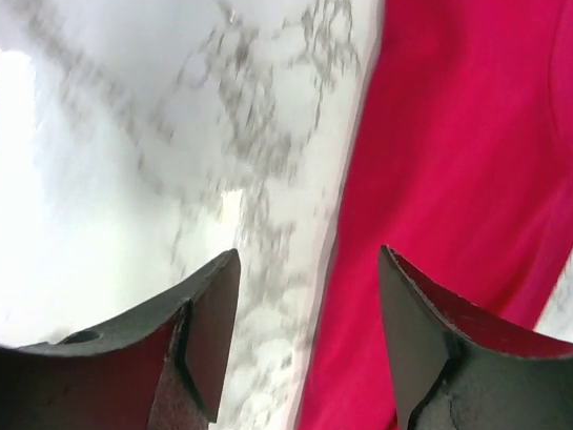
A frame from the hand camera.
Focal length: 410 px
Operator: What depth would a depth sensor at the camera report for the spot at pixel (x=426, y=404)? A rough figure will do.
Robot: 3 inches
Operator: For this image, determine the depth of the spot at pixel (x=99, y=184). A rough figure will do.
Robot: 6 inches
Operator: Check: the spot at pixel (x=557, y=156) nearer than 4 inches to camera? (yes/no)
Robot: no
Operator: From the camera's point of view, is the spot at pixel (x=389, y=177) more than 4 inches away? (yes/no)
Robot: yes
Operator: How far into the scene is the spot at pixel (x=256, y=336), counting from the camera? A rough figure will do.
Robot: 8 inches
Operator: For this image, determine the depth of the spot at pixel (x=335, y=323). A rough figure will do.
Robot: 9 inches
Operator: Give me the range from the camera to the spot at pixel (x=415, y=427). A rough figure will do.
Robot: 4 inches
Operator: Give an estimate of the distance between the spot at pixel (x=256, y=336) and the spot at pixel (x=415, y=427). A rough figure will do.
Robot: 5 inches
